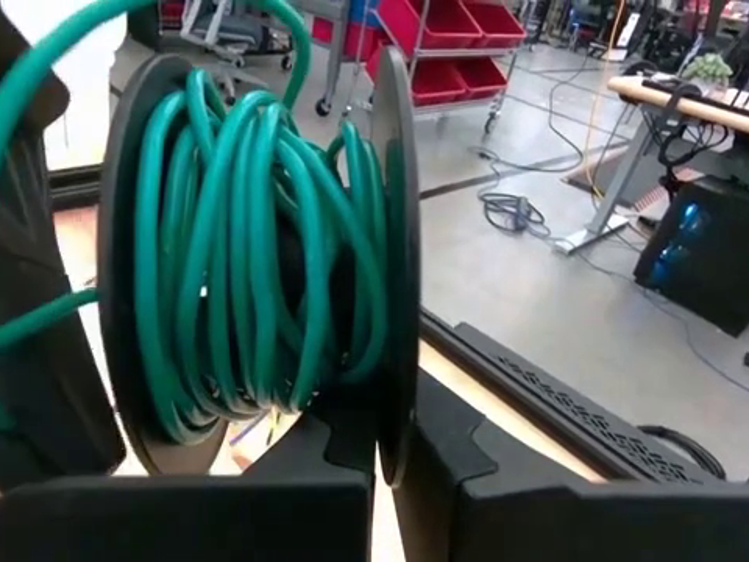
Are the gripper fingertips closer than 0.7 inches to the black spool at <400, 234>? No.
